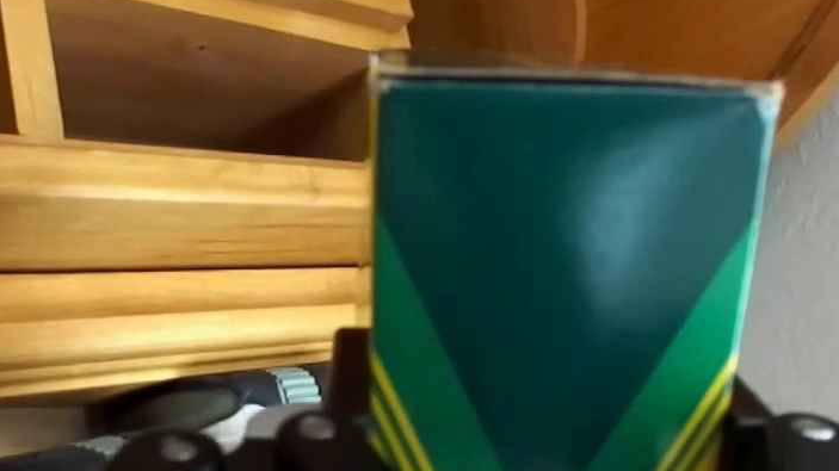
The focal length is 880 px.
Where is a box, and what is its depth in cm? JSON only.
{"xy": [567, 180], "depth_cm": 12.0}
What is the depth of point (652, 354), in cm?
12.8
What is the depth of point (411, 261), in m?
0.124
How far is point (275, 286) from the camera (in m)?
0.341
